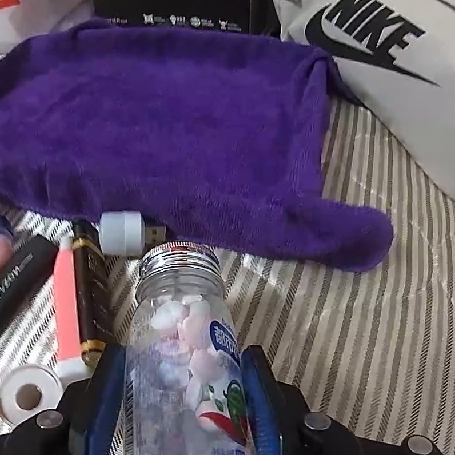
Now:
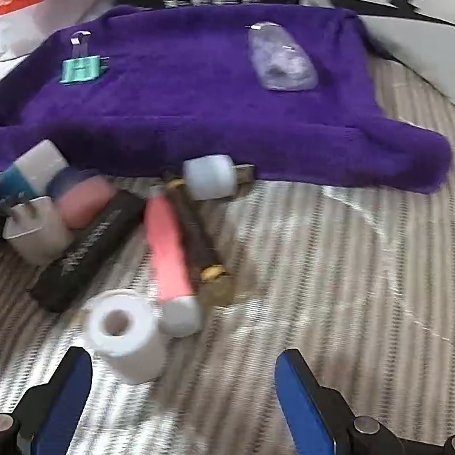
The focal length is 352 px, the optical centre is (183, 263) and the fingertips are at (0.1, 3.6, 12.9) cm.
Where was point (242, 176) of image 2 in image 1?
[154, 238]
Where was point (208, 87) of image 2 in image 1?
[159, 123]
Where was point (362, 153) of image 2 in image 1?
[284, 232]
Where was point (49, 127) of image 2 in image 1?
out of view
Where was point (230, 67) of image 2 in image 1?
[188, 101]
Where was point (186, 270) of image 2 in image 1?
[79, 336]
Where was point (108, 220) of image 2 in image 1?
[20, 266]
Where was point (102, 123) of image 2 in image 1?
[37, 161]
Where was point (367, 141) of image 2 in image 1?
[290, 220]
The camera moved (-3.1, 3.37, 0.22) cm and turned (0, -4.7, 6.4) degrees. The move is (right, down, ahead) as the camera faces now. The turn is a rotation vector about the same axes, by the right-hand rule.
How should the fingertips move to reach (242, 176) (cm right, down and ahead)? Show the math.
In image 1: (154, 238)
Lens distortion: small
Corrected for the turn = (154, 238) rotated by (0, 4.7, -6.4) degrees = (180, 240)
Shift in y = 240 - 176 = 64 px
Pixels from centre = 240 - 263 = -23 px
Depth = (focal length * move down - pixels from centre * move ahead) / shift = (352 * 3.37 - (-23) * 0.22) / 64 = (1186.24 - (-5.06)) / 64 = 1191.3 / 64 = 18.6 cm
Right of the camera ~ 3.2 cm
Down from the camera ~ -4.7 cm
From the fingertips = (right, down, depth) - fingertips = (3.2, -4.7, 18.6) - (0.1, 3.6, 12.9) = (3.1, -8.3, 5.7) cm
Between the fingers? no
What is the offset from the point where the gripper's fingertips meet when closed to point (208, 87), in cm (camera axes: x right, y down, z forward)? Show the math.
In image 1: (159, 123)
Lens distortion: too large to triangulate
Depth ~ 24.7 cm
Right of the camera ~ 1.9 cm
Down from the camera ~ -13.6 cm
From the fingertips = (right, down, depth) - fingertips = (1.9, -13.6, 24.7) - (0.1, 3.6, 12.9) = (1.8, -17.2, 11.8) cm
Between the fingers? no
